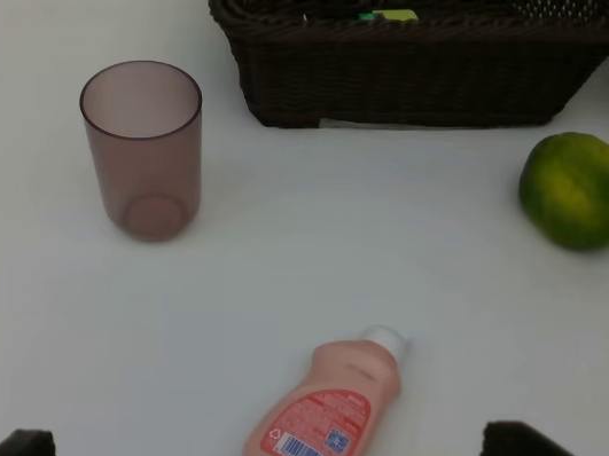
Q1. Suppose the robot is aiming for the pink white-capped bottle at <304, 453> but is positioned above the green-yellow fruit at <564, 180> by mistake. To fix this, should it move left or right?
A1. left

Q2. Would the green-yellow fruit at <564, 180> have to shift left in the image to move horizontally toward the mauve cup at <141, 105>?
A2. yes

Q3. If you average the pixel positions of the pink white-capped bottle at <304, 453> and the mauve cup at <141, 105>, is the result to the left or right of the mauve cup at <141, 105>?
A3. right

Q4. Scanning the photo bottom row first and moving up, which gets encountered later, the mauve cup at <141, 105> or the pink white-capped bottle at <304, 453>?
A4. the mauve cup

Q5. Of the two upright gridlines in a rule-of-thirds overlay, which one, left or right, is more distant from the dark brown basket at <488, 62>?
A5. left

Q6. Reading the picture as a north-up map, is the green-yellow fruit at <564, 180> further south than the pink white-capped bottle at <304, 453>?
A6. no

